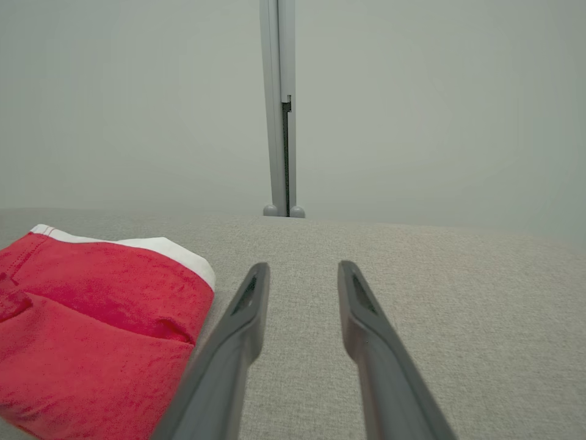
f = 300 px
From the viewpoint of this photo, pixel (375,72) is 63.1cm away.
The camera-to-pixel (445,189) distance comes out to 70.7cm.
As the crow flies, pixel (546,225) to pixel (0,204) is 155.6cm.
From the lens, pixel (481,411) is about 17.9cm away.
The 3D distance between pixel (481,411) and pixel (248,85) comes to 69.3cm.
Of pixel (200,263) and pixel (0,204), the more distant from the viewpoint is pixel (0,204).
